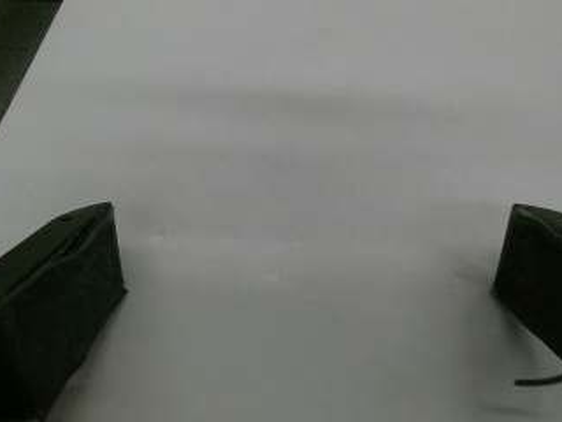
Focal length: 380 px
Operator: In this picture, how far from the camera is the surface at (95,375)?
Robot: ~8.1 cm.
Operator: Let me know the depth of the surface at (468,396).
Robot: ~8.8 cm.
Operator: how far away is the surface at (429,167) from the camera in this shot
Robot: ~11.3 cm.
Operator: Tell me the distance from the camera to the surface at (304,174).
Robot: ~11.3 cm.
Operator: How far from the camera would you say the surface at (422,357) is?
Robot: ~9.2 cm.
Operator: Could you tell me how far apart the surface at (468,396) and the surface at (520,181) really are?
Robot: ~6.2 cm.
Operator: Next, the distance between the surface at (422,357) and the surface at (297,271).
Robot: ~3.6 cm.
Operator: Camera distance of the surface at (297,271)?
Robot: ~10.1 cm.
